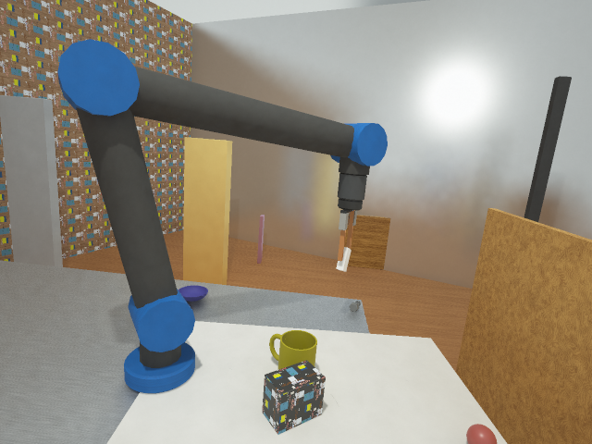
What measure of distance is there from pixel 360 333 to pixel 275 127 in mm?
558

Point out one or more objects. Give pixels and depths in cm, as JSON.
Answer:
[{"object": "bowl", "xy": [193, 292], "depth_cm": 102.1}, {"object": "box", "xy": [292, 396], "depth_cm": 54.0}]

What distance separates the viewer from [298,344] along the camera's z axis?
70.5cm

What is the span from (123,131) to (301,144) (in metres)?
0.334

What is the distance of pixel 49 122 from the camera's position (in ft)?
7.109

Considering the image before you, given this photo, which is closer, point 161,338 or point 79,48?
point 79,48

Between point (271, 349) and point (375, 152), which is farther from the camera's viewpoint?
point (375, 152)

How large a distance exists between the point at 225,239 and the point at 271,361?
6.380 ft

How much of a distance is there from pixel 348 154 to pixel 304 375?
47.5 cm

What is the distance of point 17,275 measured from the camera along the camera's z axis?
1.055 m

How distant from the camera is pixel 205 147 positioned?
2434 millimetres

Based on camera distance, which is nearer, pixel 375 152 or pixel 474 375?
pixel 375 152

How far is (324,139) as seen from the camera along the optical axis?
28.33 inches

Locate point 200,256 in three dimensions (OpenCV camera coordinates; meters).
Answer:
(-0.735, 0.266, 2.603)

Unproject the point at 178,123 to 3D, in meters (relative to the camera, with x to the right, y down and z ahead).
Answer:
(-0.200, -0.167, 0.575)

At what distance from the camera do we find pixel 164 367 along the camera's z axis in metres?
0.626

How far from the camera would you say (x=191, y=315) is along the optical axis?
2.031 feet

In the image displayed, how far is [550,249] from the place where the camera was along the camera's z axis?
718 mm
